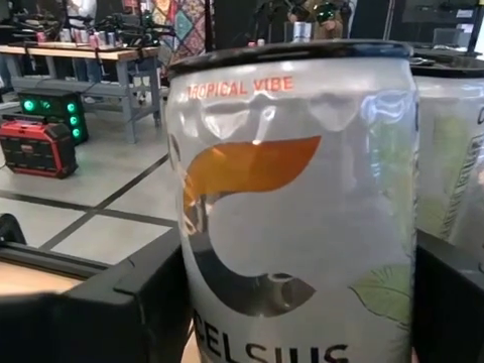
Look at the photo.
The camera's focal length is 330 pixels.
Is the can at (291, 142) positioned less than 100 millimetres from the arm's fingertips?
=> yes
